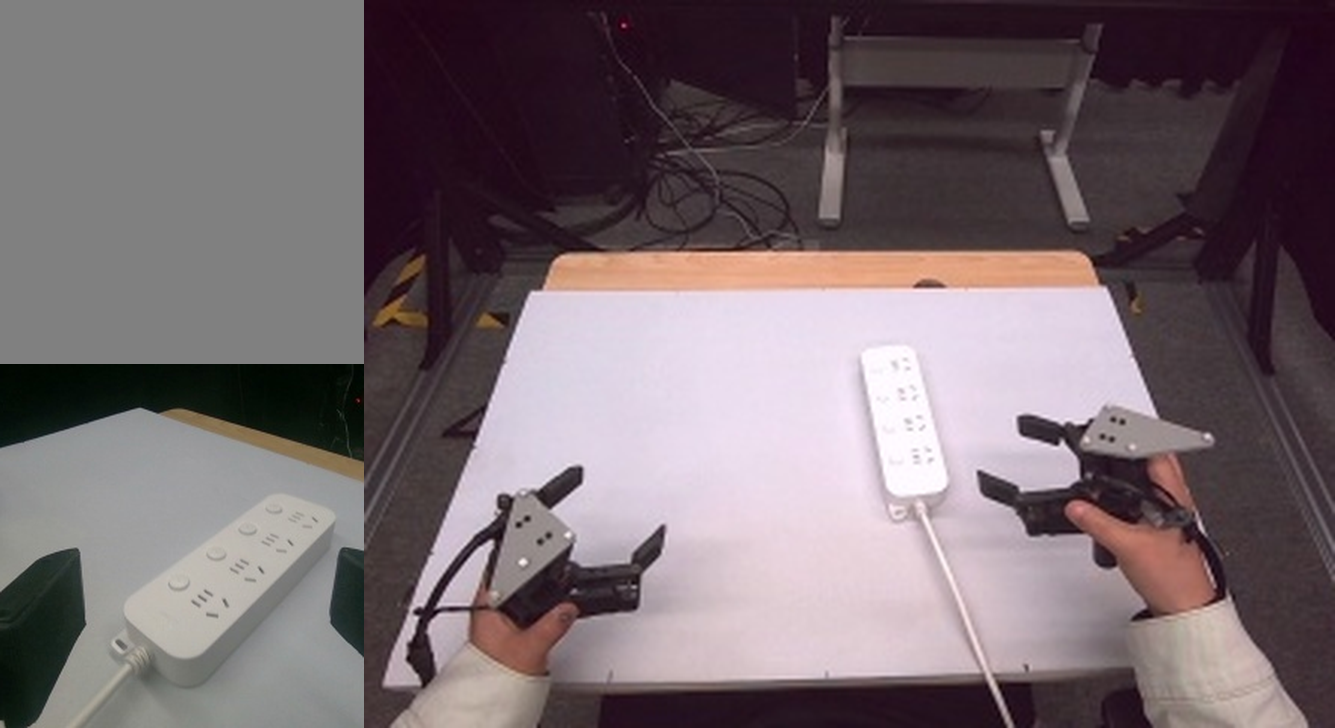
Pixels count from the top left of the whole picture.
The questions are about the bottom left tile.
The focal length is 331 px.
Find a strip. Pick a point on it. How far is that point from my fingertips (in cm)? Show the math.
Where the fingertips would meet: pixel (198, 565), depth ≈ 11.2 cm
Strip: pixel (234, 584), depth ≈ 23.0 cm
Forward = object depth - fingertip depth = 23.0 - 11.2 = 11.8 cm
Right of the fingertips ≈ 3.4 cm
Down from the fingertips ≈ 2.1 cm
Total distance = √(forward² + right² + down²) = √(11.8² + 3.4² + 2.1²) = 12.5 cm
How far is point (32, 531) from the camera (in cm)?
35.4
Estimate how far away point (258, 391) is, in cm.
141.7
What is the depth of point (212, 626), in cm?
20.2
